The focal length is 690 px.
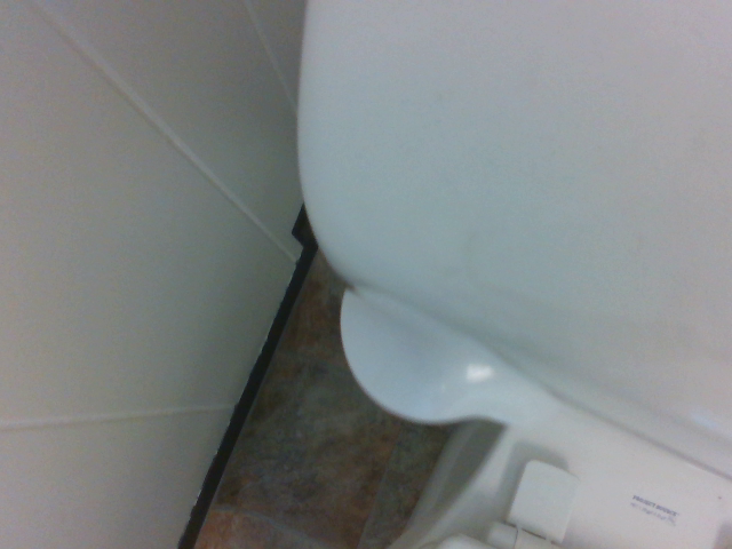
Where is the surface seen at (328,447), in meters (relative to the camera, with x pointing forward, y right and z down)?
(0.843, -0.047, 0.218)

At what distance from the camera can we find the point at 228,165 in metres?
0.528

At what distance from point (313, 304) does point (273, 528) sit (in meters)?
0.273

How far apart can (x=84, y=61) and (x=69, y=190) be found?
0.065 metres

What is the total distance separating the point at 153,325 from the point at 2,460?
0.478 feet

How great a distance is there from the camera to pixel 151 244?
45.8cm

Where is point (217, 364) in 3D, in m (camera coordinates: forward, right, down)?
(0.683, -0.147, 0.095)

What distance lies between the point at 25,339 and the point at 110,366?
0.107 metres

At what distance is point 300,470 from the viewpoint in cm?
84.1

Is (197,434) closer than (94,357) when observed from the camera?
No

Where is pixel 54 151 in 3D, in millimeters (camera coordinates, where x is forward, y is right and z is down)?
(330, -148, -55)

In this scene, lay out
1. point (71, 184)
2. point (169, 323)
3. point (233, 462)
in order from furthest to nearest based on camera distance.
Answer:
point (233, 462) > point (169, 323) > point (71, 184)

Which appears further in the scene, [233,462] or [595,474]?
[233,462]

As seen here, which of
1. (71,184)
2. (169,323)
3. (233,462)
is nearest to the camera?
(71,184)

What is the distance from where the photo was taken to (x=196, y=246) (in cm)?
52.8

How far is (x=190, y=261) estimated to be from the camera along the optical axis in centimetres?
52.8

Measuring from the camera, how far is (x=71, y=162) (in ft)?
1.133

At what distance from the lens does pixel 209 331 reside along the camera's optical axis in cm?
62.6

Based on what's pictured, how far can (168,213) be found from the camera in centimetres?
46.5

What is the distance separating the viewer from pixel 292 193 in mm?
698

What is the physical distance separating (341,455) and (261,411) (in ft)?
0.363

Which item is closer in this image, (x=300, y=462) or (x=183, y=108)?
(x=183, y=108)

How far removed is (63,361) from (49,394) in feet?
0.065
